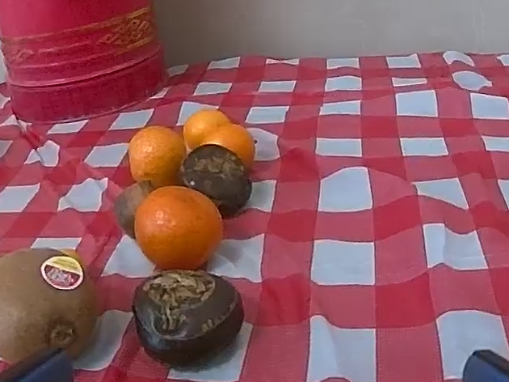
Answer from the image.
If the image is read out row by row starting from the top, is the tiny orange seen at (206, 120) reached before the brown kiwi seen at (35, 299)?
yes
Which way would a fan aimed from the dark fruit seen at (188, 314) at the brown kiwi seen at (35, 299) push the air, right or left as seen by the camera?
left
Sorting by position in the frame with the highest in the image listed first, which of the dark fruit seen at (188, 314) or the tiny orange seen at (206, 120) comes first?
the tiny orange
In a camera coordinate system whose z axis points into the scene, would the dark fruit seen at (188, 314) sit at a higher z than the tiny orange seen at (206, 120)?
no
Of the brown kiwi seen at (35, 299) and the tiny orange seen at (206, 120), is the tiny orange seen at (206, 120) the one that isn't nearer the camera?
yes
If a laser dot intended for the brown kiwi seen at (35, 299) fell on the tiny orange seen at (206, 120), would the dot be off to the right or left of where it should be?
right
